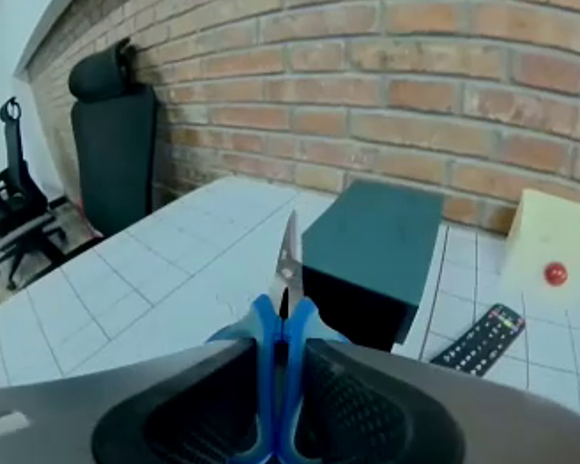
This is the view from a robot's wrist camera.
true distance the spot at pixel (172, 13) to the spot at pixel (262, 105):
0.37m
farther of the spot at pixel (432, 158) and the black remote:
The spot at pixel (432, 158)
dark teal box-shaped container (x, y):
(375, 236)
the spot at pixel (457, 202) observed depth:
0.40m
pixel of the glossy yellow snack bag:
Not in the image
